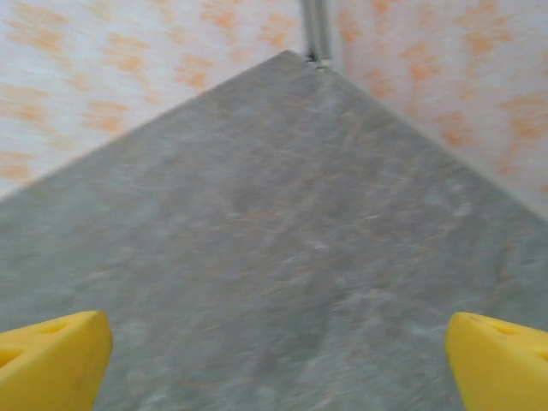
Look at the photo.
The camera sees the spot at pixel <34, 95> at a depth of 41.7cm.
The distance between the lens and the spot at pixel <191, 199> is 38.6cm.
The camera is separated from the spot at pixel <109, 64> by 43.7cm.
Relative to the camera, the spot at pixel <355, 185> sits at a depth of 35.0cm.
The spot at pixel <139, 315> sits 31.0cm from the camera.
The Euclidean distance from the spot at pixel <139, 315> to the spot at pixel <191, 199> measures 13.6cm.
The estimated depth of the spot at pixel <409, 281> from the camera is 27.7cm.
